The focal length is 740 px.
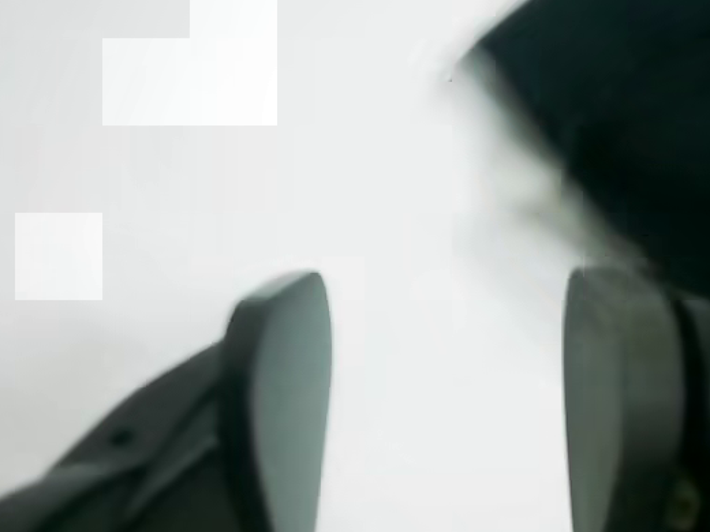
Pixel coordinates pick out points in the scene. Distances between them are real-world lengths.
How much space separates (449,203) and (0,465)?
170 mm

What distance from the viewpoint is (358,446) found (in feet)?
0.709

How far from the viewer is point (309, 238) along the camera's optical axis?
0.233 m

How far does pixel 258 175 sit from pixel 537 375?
0.107 m

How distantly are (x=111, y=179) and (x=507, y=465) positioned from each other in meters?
0.158

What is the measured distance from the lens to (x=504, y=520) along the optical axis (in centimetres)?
19.8

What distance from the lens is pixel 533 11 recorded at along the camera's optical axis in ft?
0.729

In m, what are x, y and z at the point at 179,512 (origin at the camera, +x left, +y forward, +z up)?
(0.019, 0.083, -0.027)

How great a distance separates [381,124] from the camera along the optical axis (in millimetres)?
232

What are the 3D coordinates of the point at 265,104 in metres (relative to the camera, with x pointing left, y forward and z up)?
(0.026, 0.247, 0.049)

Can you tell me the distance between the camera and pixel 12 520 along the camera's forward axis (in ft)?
0.231

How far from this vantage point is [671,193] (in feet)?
0.653

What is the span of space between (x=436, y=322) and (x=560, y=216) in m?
0.047

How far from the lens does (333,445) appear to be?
21.9cm

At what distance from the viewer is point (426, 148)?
8.90 inches

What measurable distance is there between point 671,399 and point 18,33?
0.268 meters

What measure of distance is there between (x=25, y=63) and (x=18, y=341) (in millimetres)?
95

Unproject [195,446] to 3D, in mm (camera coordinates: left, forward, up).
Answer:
(18, 85, -21)
